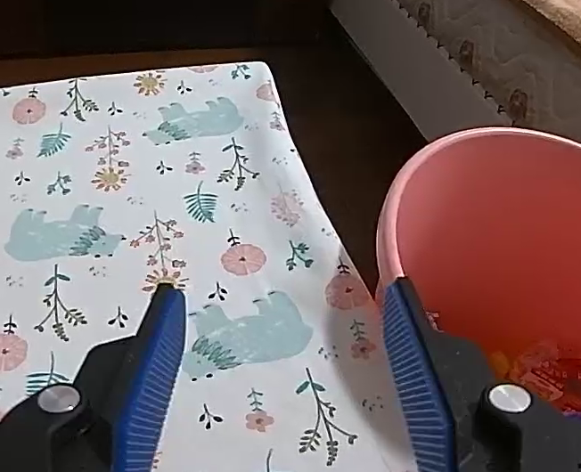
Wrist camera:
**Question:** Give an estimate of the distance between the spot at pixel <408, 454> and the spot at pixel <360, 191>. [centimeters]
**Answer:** I'd say 85.8 cm.

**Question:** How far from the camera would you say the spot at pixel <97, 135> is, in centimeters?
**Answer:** 33.2 cm, roughly.

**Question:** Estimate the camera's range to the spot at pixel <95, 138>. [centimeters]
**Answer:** Close to 33.1 cm.

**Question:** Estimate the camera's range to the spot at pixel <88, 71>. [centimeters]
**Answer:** Roughly 120.4 cm from the viewpoint.

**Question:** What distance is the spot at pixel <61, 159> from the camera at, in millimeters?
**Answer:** It's 314 mm away.

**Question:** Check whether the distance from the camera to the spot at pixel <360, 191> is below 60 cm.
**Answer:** no

